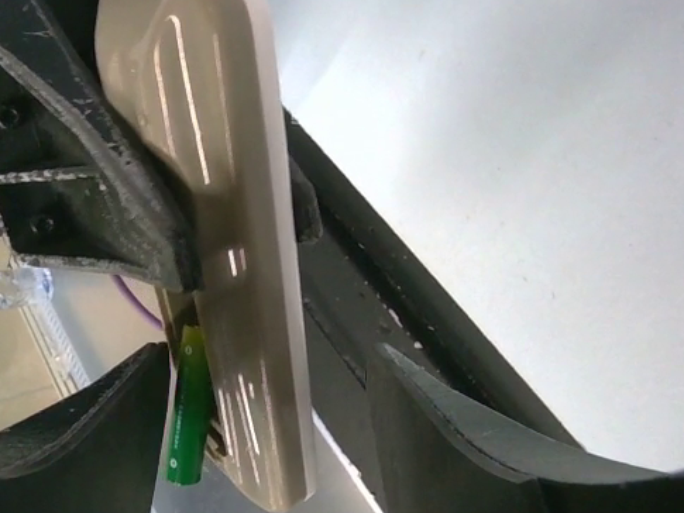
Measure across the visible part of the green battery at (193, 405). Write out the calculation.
Actual span ≈ 1.0 cm
Opposite edges: (174, 403), (213, 408)
Span in the image = sqrt((213 - 174)^2 + (408 - 403)^2) = 39 px
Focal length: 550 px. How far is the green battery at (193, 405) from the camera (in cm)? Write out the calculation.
Distance = focal length * actual span / span in the image = 550 * 1.0 / 39 = 14.1 cm
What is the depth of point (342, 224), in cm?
41.6
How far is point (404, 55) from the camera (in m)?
0.35
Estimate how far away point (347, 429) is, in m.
0.43
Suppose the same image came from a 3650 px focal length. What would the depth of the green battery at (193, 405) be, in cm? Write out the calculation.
Distance = focal length * actual span / span in the image = 3650 * 1.0 / 39 = 93.6 cm
